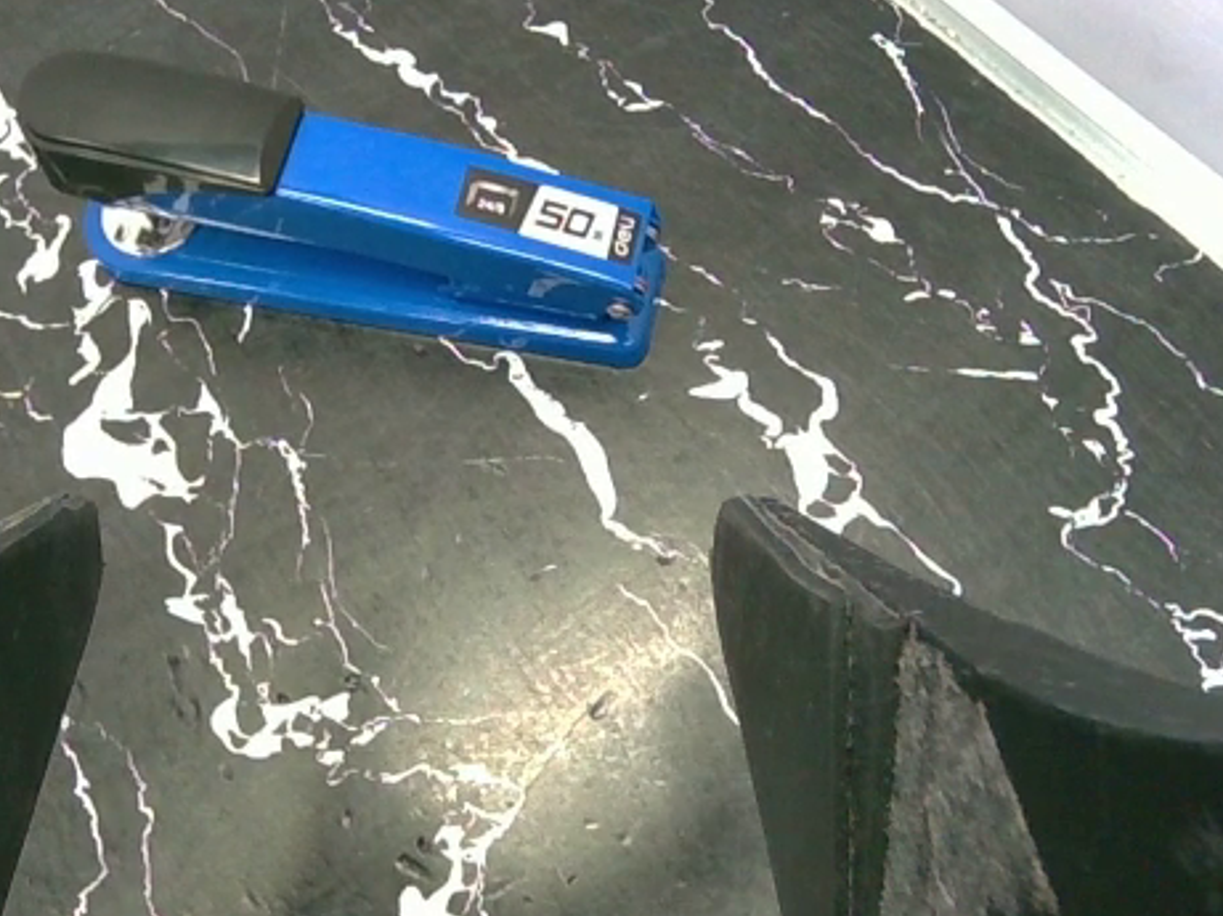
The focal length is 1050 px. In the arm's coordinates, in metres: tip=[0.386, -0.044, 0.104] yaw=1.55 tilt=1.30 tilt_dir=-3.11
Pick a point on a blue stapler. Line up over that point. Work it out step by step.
Blue stapler: pixel (237, 195)
Spot straight below the gripper: (483, 635)
Gap right in the image ≈ -0.046 m
Gap up in the image ≈ 0.087 m
Image right, in the arm's axes = (cos(yaw), sin(yaw)) = (cos(1.55), sin(1.55)) = (0.021, 1.000)
Image up, in the arm's axes = (-sin(yaw), cos(yaw)) = (-1.000, 0.021)
Move = gap right * image right + gap up * image up = -0.046 * (0.021, 1.000) + 0.087 * (-1.000, 0.021) = (-0.088, -0.044) m
Target = tip + move = (0.386, -0.044) + (-0.088, -0.044) = (0.298, -0.088) m
Distance to move = sqrt((-0.088)^2 + (-0.044)^2) = 0.098 m
Lined up already (within 0.02 m)? 0.098 >= 0.02, so no
